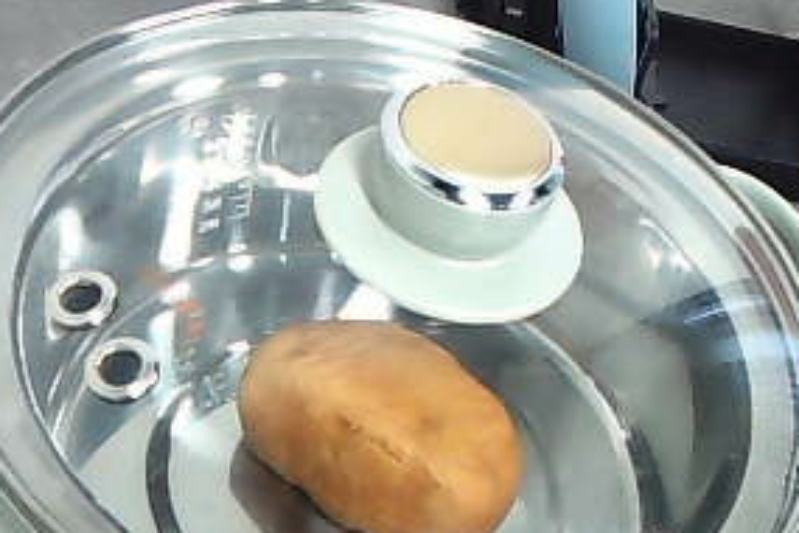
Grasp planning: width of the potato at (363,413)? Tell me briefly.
Around 6.1 centimetres, I'd say.
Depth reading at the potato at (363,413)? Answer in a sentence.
It's 37.1 centimetres away.
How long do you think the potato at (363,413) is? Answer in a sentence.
That's around 9.1 centimetres.
